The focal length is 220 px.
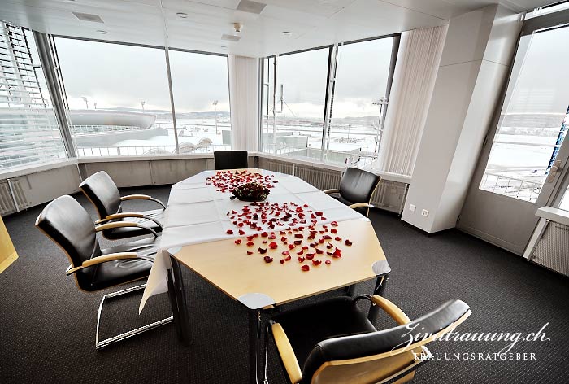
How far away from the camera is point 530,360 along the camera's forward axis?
5.00 ft

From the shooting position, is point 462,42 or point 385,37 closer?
point 462,42

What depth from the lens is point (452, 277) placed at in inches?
89.8

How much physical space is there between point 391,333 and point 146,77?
5285 mm

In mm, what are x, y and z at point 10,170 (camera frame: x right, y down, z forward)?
(-3888, -305, 3131)

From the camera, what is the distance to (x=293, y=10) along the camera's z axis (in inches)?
98.7

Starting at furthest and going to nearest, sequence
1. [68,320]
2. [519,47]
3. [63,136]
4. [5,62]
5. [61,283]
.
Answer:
[63,136] → [5,62] → [519,47] → [61,283] → [68,320]

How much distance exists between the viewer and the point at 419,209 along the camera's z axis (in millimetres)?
3096

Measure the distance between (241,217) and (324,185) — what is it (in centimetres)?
271

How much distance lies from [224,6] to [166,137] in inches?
121

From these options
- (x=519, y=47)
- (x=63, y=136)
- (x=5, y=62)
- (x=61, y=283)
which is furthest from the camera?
(x=63, y=136)

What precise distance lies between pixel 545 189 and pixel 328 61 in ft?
11.4

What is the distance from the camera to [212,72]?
4734 mm

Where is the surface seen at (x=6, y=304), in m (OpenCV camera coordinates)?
(-2.26, 0.92, 1.80)

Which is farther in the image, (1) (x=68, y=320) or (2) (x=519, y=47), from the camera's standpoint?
(2) (x=519, y=47)

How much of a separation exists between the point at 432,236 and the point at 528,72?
2.13m

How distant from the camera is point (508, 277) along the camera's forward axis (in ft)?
7.58

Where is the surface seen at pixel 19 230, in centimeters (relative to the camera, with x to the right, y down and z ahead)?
(-345, 50, 288)

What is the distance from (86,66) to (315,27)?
3994mm

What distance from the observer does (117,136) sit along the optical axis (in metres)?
4.44

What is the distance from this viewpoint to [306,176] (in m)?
4.42

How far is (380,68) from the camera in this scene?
357 centimetres

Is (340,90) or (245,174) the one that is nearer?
(245,174)
